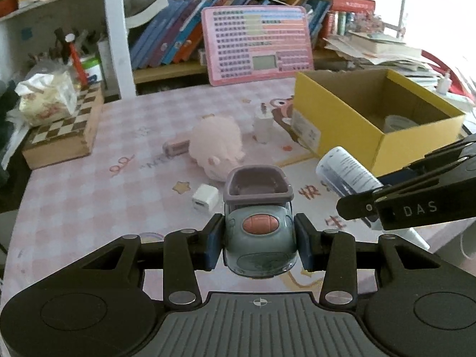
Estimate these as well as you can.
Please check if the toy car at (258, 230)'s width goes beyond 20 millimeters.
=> yep
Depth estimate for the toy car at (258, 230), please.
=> roughly 0.119 meters
